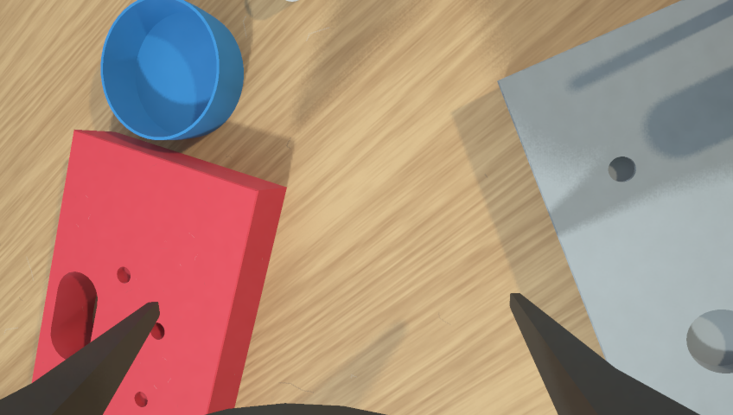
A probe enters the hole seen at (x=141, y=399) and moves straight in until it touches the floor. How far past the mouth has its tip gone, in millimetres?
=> ~3 mm
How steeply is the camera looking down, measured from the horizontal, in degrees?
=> ~71 degrees
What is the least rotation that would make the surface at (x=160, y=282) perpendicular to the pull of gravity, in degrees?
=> ~0 degrees
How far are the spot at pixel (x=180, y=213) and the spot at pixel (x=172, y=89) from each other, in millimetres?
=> ~60 mm
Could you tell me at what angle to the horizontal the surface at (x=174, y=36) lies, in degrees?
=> ~0 degrees
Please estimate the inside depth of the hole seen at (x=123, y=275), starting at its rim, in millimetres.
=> ~4 mm
